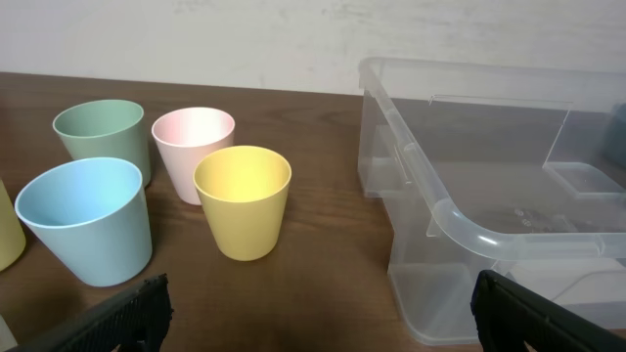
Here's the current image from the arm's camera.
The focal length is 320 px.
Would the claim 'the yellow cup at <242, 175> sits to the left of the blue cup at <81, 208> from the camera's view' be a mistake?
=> yes
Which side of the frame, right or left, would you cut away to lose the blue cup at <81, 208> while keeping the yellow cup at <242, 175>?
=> left
